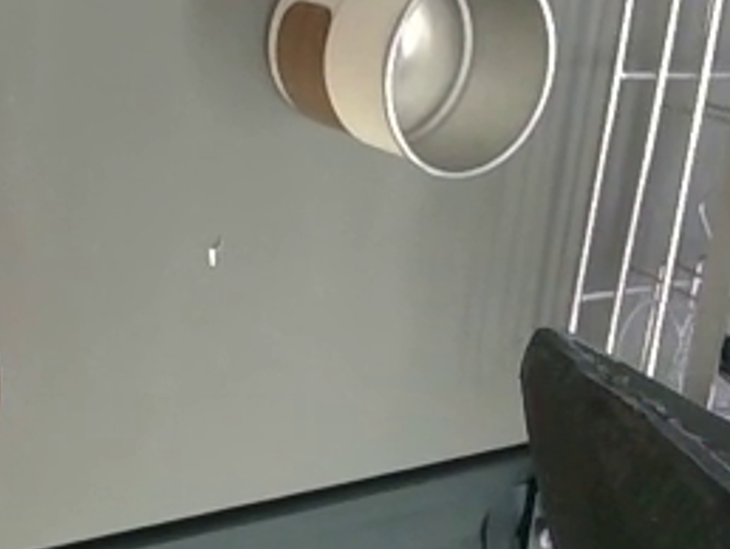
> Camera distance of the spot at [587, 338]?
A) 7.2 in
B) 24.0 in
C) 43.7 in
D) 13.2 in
B)
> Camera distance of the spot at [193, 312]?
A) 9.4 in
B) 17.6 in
B)
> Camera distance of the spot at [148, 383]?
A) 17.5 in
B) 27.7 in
A)
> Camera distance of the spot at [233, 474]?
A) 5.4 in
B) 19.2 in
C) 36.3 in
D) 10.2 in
B)
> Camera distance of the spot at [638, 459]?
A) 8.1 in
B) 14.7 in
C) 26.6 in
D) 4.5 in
D)
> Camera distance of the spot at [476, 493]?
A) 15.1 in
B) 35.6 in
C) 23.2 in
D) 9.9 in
C)
